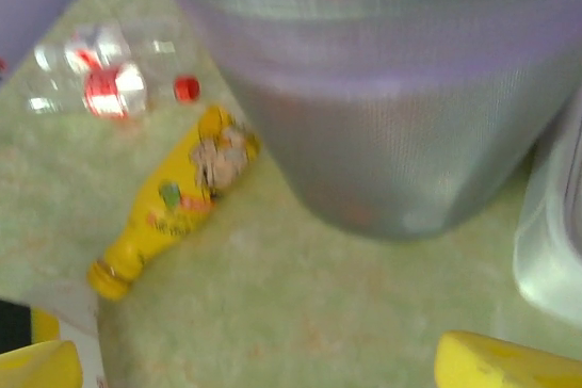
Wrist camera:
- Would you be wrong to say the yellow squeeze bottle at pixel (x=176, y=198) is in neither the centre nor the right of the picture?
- No.
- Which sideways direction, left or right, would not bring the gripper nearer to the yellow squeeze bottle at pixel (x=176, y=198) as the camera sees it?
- Right.
